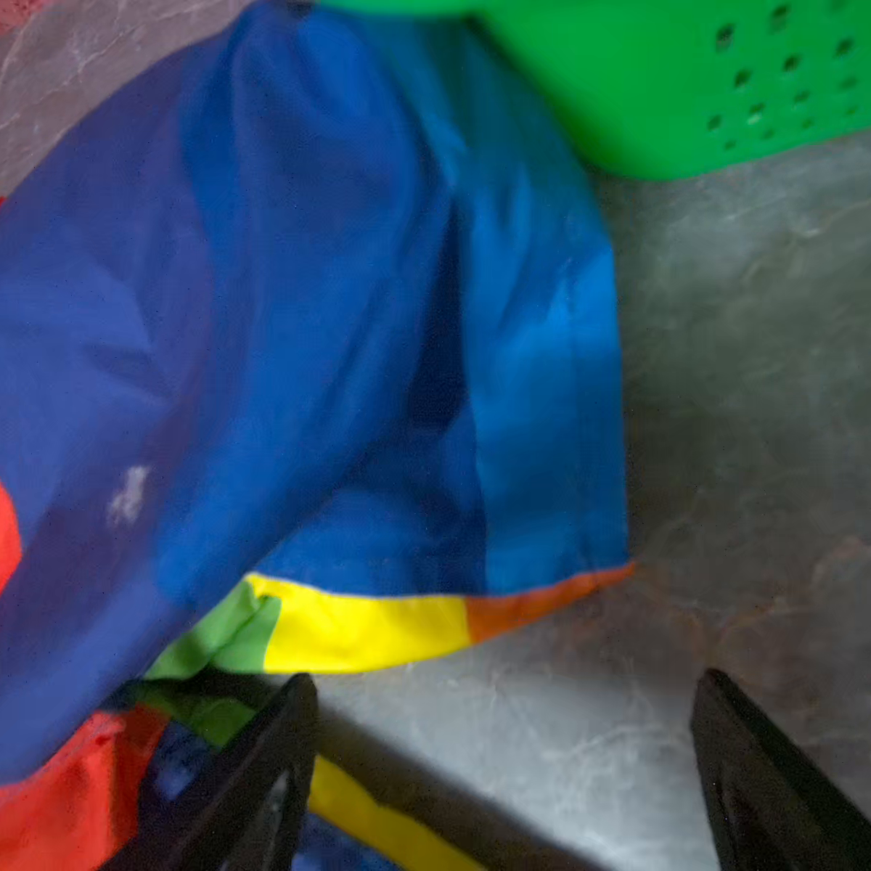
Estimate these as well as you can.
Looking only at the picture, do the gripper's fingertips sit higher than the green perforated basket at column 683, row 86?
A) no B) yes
A
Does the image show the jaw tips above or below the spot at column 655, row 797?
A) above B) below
A
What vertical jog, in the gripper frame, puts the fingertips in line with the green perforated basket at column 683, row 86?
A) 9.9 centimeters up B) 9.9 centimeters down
A
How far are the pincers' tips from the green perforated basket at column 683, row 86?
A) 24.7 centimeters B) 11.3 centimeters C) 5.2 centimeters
B
